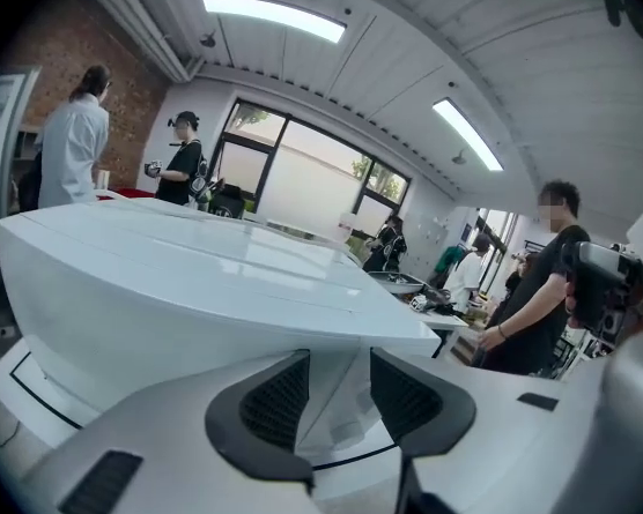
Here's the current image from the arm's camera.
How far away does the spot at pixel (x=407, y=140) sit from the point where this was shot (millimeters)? 2529 mm.
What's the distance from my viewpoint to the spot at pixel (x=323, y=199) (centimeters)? 319.4 cm.
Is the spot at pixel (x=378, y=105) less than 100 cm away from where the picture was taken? No.
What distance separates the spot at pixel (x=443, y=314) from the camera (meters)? 1.212 m.
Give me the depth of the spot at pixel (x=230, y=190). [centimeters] 237.0 cm.
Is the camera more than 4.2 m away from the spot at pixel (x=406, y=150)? No.
